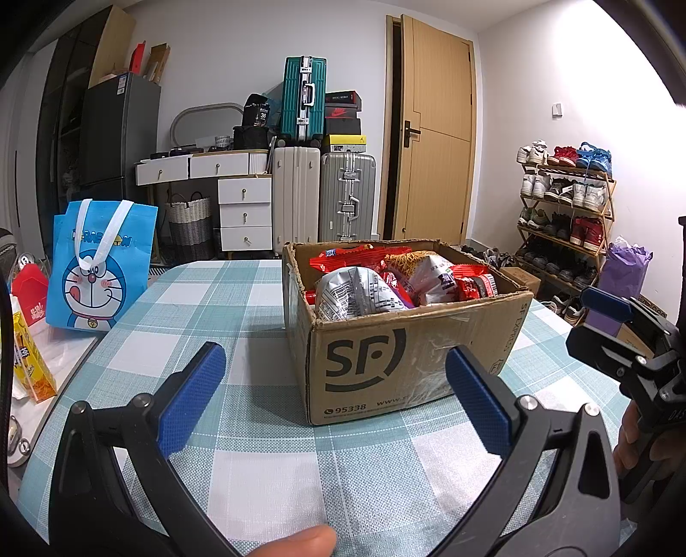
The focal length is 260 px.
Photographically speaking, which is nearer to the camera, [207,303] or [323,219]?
[207,303]

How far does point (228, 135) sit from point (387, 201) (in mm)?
1947

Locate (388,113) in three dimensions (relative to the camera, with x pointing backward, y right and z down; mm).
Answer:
(-2612, 602, -1782)

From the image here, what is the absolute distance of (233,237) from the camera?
2.340 m

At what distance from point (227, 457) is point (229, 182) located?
7.649 ft

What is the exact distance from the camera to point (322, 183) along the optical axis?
2.275m

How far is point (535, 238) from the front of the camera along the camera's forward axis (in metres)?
2.014

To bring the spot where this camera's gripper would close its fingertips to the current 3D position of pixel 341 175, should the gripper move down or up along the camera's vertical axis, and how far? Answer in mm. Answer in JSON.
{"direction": "up", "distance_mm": 871}

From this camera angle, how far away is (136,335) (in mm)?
362

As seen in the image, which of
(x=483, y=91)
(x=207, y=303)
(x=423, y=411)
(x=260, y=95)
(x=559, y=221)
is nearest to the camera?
(x=423, y=411)

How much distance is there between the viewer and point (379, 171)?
112.40 inches

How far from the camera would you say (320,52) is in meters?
2.183

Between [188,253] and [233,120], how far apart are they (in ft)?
4.720

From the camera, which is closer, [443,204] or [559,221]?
[559,221]

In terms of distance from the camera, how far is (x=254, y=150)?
2.126m

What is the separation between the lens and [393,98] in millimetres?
2570

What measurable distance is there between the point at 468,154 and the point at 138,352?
3.672 metres

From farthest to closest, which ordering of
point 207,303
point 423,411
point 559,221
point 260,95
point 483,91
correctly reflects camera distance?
1. point 483,91
2. point 260,95
3. point 559,221
4. point 207,303
5. point 423,411

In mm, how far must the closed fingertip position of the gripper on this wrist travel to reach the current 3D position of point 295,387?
224

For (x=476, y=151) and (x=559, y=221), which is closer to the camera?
(x=559, y=221)

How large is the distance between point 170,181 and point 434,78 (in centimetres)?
317.2

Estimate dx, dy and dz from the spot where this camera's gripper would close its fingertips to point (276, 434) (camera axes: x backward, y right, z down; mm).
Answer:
(-112, -65, 146)

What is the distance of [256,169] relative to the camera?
2187 millimetres

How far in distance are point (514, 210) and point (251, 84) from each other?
316.2 cm

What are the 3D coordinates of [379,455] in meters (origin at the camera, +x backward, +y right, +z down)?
(-0.222, 0.046, 0.194)

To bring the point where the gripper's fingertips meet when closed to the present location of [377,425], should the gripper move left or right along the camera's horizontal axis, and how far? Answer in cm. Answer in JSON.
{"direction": "right", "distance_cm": 4.8}

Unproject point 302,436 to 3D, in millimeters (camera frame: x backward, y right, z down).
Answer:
(-244, -36, 182)
